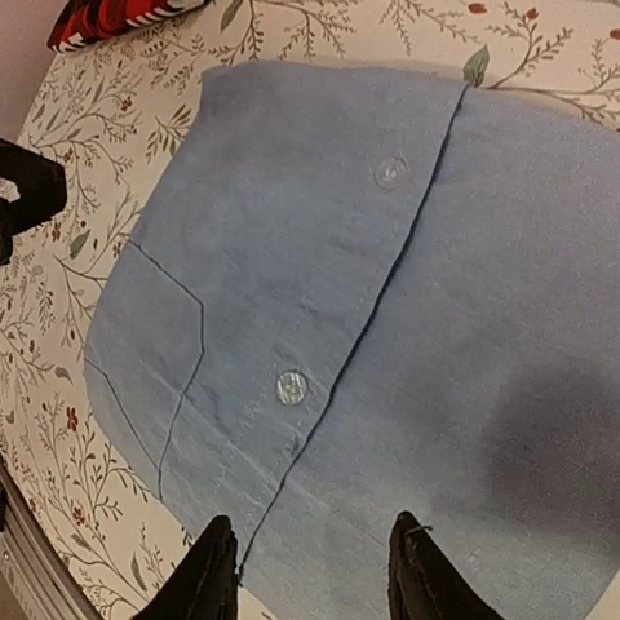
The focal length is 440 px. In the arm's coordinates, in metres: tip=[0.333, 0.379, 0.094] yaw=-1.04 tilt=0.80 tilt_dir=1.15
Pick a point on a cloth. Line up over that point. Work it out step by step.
Cloth: at (428, 297)
Spot straight below the gripper: (394, 485)
Offset right in the picture ≈ 0.014 m
Offset up in the picture ≈ 0.064 m
Picture right, in the arm's axes = (cos(yaw), sin(yaw)) = (cos(-1.04), sin(-1.04)) = (0.506, -0.862)
Picture up, in the arm's axes = (-sin(yaw), cos(yaw)) = (0.862, 0.506)
Move = offset right × picture right + offset up × picture up = 0.014 × (0.506, -0.862) + 0.064 × (0.862, 0.506) = (0.062, 0.020) m
Target = tip + move = (0.333, 0.379) + (0.062, 0.020) = (0.395, 0.399) m
Distance to move = √(0.062² + 0.020²) = 0.065 m
Lined up before moving (within 0.02 m)? 0.065 ≥ 0.02, so no
